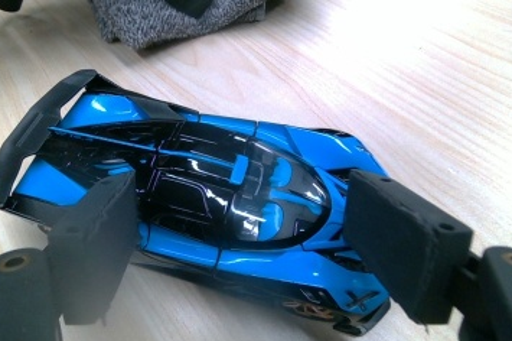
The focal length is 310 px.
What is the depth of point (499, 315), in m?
0.050
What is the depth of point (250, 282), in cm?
9.5
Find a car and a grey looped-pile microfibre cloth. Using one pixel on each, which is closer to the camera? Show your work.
Car: pixel (241, 178), depth ~ 10.1 cm
Grey looped-pile microfibre cloth: pixel (144, 23), depth ~ 18.5 cm
Compare the depths: 10.1 < 18.5
Closer: car
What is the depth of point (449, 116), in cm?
15.3
